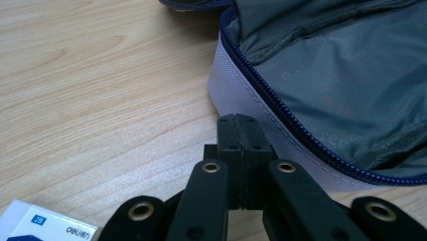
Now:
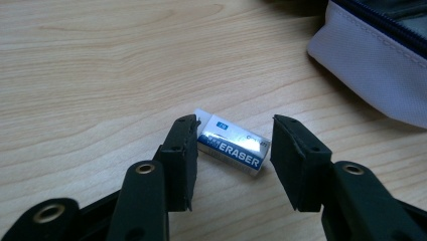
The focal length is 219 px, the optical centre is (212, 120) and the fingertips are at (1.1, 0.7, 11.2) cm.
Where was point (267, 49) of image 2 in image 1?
[157, 86]
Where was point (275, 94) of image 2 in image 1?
[150, 145]
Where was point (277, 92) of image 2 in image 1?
[153, 142]
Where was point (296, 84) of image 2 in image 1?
[179, 129]
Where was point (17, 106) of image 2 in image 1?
out of view
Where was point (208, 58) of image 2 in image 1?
[86, 106]
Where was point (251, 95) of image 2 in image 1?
[122, 149]
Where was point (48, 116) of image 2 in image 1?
out of view
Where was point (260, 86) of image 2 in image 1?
[136, 136]
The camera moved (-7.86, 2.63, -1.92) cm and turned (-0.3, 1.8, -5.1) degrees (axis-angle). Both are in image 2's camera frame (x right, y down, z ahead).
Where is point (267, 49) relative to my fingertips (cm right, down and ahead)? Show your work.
Match in image 1: (157, 86)
Lens distortion: small
Corrected for the turn = (157, 86) rotated by (0.3, -1.8, 5.1) degrees = (153, 79)
Disparity in x = 153 - 267 = -114 px
Pixels from centre = 153 - 212 = -59 px
Depth = (focal length * move right - pixels from centre * move ahead) / disparity = (219 * (-7.86) - (-59) * (-1.92)) / (-114) = (-1721.34 - 113.28) / (-114) = -1834.62 / (-114) = 16.1 cm
Right of the camera = (x - centre x) * depth / focal length = (267 - 212) * 16.1 / 219 = 4.0 cm
Down from the camera = (y - centre y) * depth / focal length = (49 - 120) * 16.1 / 219 = -5.2 cm
Offset = (right, down, depth) - fingertips = (4.0, -5.2, 16.1) - (1.1, 0.7, 11.2) = (2.9, -5.9, 4.9) cm
Between the fingers? no
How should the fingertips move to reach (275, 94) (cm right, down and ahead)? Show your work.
Match in image 1: (150, 145)
Lens distortion: small
Corrected for the turn = (150, 145) rotated by (0.3, -1.8, 5.1) degrees = (141, 138)
Disparity in x = 141 - 275 = -134 px
Pixels from centre = 141 - 212 = -71 px
Depth = (focal length * move right - pixels from centre * move ahead) / disparity = (219 * (-7.86) - (-71) * (-1.92)) / (-134) = (-1721.34 - 136.32) / (-134) = -1857.66 / (-134) = 13.9 cm
Right of the camera = (x - centre x) * depth / focal length = (275 - 212) * 13.9 / 219 = 4.0 cm
Down from the camera = (y - centre y) * depth / focal length = (94 - 120) * 13.9 / 219 = -1.7 cm
Offset = (right, down, depth) - fingertips = (4.0, -1.7, 13.9) - (1.1, 0.7, 11.2) = (2.9, -2.4, 2.7) cm
Between the fingers? no
